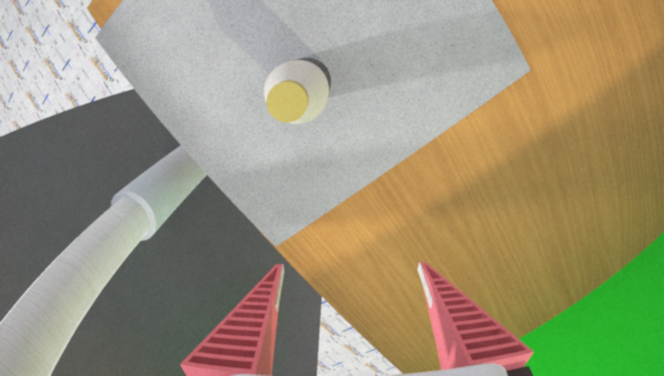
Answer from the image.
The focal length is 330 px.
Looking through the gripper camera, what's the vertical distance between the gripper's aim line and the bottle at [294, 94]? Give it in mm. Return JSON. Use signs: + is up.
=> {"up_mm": 60}
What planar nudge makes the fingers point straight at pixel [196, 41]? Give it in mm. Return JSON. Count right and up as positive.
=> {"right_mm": -179, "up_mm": 105}
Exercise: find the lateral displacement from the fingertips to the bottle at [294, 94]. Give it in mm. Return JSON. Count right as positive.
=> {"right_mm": -35}
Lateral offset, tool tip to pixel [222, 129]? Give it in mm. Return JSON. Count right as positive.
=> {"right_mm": -152}
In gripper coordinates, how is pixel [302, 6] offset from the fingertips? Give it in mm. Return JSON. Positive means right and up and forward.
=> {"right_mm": -42, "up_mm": 138, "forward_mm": 292}
